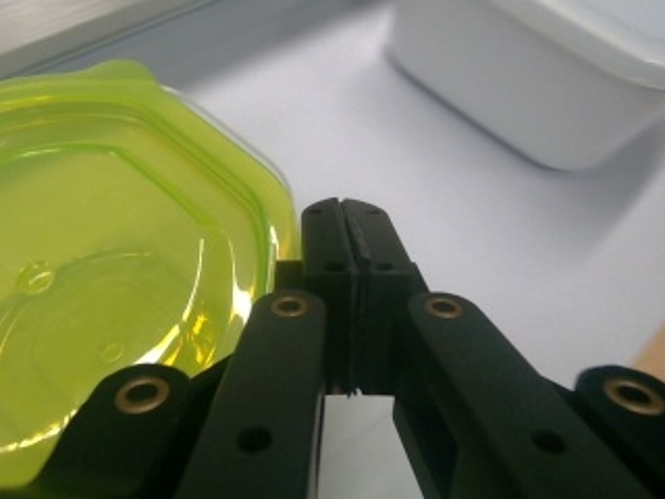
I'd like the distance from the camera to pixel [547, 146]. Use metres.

0.196

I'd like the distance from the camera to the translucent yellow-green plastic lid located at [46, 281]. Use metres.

0.134

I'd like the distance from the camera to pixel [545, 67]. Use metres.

0.170

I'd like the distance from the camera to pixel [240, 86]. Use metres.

0.200

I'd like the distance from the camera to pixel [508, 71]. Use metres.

0.181

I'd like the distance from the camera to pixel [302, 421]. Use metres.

0.055

